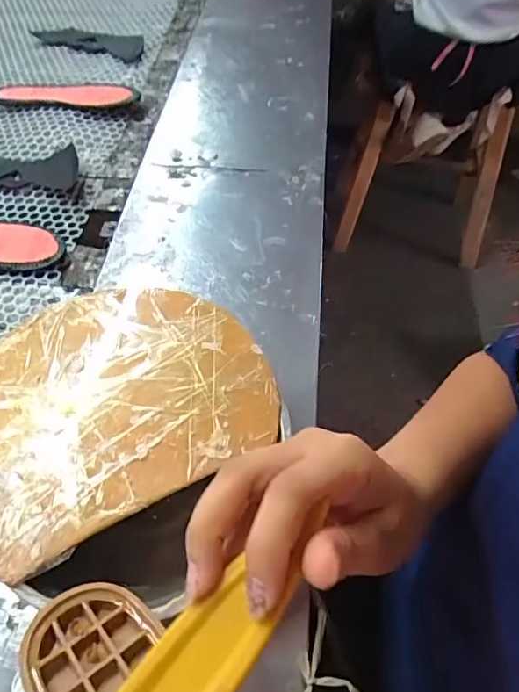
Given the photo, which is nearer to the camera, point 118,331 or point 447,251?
point 118,331

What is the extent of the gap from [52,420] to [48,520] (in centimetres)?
7.2

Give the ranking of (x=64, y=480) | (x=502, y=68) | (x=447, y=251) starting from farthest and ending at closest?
1. (x=447, y=251)
2. (x=502, y=68)
3. (x=64, y=480)

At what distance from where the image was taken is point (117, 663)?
0.216 m

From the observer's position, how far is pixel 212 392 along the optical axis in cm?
37.7

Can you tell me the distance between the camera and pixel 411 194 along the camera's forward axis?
1.584 m

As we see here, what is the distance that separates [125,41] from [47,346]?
29.75 inches

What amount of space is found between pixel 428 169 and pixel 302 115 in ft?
3.182

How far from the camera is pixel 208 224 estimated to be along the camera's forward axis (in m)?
0.587

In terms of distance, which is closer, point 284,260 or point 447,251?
point 284,260

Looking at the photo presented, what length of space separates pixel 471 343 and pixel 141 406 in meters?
1.284

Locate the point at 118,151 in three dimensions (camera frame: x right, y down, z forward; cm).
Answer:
(-20.4, -28.1, 72.0)

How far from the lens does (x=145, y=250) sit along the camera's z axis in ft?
1.834

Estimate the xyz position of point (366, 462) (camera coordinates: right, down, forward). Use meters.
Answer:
(0.045, 0.049, 0.219)

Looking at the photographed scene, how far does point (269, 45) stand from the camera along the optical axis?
2.822ft

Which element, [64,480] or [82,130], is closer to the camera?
[64,480]

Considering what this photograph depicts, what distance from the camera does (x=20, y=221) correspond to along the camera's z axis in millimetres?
633

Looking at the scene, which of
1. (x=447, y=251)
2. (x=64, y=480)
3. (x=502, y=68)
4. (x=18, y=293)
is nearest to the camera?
(x=64, y=480)

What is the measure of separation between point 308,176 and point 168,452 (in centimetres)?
43.3

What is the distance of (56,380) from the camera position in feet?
1.249

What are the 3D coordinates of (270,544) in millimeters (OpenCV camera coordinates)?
(4, 74, 190)

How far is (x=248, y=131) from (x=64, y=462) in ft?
1.746

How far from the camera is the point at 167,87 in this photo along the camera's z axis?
829 millimetres
